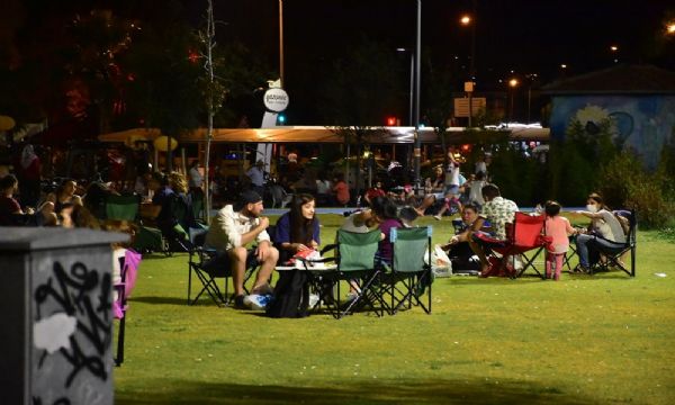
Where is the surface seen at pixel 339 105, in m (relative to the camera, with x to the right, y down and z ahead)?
(0.07, -3.83, 58.78)

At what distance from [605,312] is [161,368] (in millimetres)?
5999

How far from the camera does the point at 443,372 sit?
1129 cm

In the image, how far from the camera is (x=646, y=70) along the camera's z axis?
44188mm

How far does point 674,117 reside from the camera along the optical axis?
42844 mm

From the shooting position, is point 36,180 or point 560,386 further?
point 36,180

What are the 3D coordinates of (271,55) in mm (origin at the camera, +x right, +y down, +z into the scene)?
(-3322, -7410, 75312)

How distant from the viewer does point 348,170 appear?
4616cm

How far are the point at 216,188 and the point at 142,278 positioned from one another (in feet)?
81.1

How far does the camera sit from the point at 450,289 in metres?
18.1

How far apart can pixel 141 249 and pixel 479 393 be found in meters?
13.0

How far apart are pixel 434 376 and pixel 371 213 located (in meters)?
5.61

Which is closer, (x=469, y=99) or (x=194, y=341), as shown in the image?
(x=194, y=341)

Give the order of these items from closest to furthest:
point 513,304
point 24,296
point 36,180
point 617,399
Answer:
point 24,296 → point 617,399 → point 513,304 → point 36,180

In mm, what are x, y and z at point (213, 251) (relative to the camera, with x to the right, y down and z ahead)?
(-1340, 527, 16078)

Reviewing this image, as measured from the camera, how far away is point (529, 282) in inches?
744

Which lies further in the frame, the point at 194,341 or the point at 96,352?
the point at 194,341

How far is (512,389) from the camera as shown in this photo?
10.5 metres

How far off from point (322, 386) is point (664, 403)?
2.35m

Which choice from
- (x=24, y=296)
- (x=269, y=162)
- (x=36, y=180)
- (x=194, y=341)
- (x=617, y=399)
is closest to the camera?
(x=24, y=296)

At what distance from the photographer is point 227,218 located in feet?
52.6

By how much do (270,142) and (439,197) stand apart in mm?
13529

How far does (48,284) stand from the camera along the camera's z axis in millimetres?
4938
